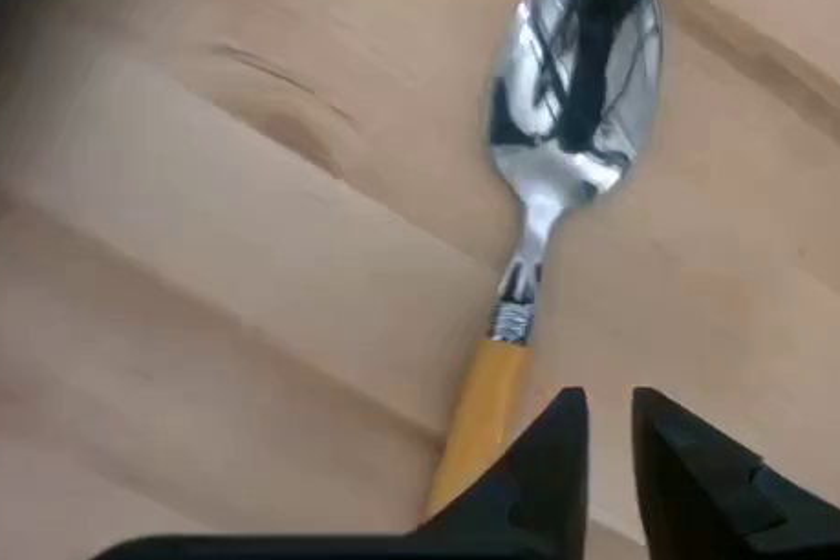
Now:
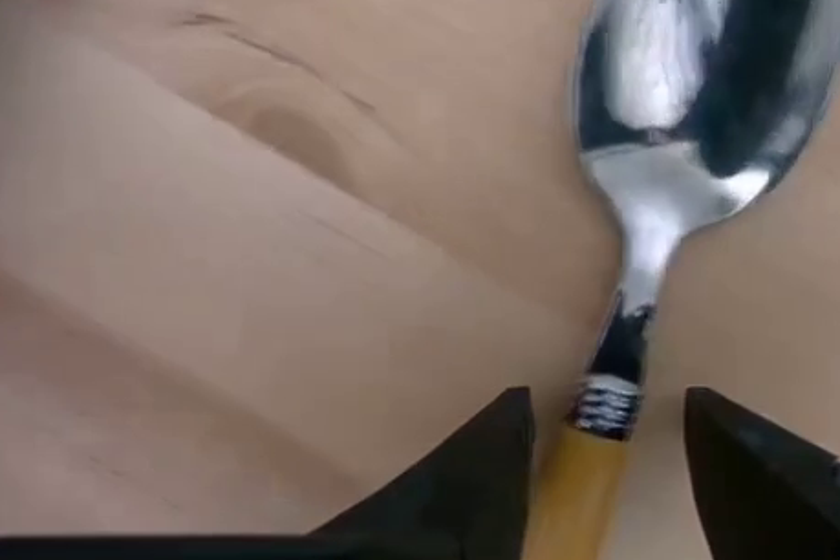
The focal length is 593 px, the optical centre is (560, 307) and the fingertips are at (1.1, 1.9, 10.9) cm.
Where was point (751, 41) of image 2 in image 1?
[600, 83]
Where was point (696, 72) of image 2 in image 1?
[564, 97]
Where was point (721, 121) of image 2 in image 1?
[586, 133]
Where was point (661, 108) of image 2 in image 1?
[544, 122]
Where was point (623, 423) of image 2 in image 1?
[523, 335]
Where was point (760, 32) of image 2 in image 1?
[602, 74]
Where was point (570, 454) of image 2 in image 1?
[488, 357]
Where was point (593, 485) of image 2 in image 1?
[504, 377]
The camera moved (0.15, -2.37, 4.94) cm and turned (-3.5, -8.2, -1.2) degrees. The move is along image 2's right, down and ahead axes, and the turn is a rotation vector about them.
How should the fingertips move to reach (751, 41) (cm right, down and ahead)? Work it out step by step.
In image 1: (600, 83)
Lens distortion: small
Without the rotation = (600, 83) rotated by (3.5, 8.2, 1.2) degrees = (694, 37)
Shift in x = 694 - 751 = -57 px
Pixels from centre = 694 - 560 = 134 px
Depth = (focal length × move right - pixels from centre × move ahead) / shift = (593 × 0.15 - 134 × 4.94) / (-57) = (88.95 - 661.96) / (-57) = -573.01 / (-57) = 10.1 cm
Right of the camera = (x - centre x) × depth / focal length = (751 - 560) × 10.1 / 593 = 3.3 cm
Down from the camera = (y - centre y) × depth / focal length = (41 - 307) × 10.1 / 593 = -4.5 cm
Offset = (right, down, depth) - fingertips = (3.3, -4.5, 10.1) - (1.1, 1.9, 10.9) = (2.2, -6.4, -0.8) cm
Would the fingertips close on that exact spot? no
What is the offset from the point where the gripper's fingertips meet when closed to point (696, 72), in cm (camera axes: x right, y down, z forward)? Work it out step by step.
In image 1: (564, 97)
Lens distortion: small
Without the rotation = (564, 97) rotated by (3.5, 8.2, 1.2) degrees = (656, 53)
Shift in x = 656 - 696 = -40 px
Pixels from centre = 656 - 560 = 96 px
Depth = (focal length × move right - pixels from centre × move ahead) / shift = (593 × 0.15 - 96 × 4.94) / (-40) = (88.95 - 474.24) / (-40) = -385.29 / (-40) = 9.6 cm
Right of the camera = (x - centre x) × depth / focal length = (696 - 560) × 9.6 / 593 = 2.2 cm
Down from the camera = (y - centre y) × depth / focal length = (72 - 307) × 9.6 / 593 = -3.8 cm
Offset = (right, down, depth) - fingertips = (2.2, -3.8, 9.6) - (1.1, 1.9, 10.9) = (1.1, -5.7, -1.3) cm
Would the fingertips close on that exact spot? no
